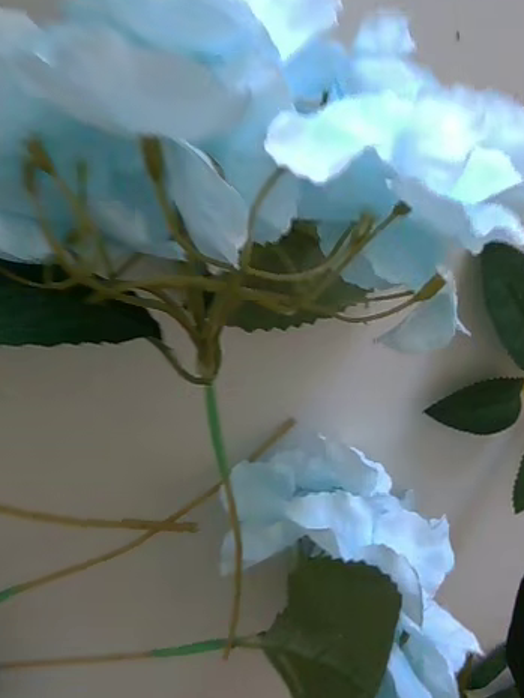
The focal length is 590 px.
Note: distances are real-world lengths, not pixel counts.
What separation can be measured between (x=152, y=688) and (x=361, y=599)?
20.6cm

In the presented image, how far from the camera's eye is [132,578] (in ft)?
1.015

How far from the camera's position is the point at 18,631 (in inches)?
12.11

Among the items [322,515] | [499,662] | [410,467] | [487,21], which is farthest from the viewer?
[499,662]

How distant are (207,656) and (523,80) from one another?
1.137 ft

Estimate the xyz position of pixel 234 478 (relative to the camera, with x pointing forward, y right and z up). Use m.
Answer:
(0.272, -0.012, -0.058)

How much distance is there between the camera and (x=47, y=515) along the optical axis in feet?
0.891

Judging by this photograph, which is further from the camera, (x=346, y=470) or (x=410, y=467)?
(x=410, y=467)

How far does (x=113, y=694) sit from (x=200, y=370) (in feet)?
0.767

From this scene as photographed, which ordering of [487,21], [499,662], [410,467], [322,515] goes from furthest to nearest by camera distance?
[499,662], [410,467], [322,515], [487,21]

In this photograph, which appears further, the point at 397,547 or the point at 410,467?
the point at 410,467

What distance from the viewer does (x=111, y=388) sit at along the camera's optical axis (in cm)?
24.5

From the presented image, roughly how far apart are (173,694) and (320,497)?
0.208 meters

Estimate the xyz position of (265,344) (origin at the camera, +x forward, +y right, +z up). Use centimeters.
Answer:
(25.3, 0.1, 0.2)

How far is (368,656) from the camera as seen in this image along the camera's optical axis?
0.704 feet

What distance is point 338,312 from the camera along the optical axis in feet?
0.802

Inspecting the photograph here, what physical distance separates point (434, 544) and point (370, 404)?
69 millimetres

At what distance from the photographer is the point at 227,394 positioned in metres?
0.262

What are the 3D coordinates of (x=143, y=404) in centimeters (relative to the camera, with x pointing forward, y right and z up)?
(25.3, -5.1, -2.3)

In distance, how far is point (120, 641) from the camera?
333 mm

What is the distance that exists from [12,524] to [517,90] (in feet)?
0.924

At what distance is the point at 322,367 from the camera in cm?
26.8
